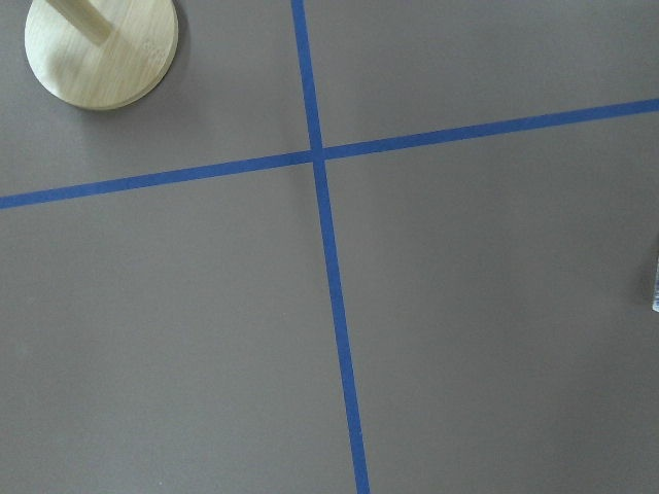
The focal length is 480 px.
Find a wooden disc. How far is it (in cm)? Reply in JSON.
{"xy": [106, 76], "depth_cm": 38.8}
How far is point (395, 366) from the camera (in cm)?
38.0
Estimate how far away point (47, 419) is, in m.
0.391
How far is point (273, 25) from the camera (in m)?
0.396
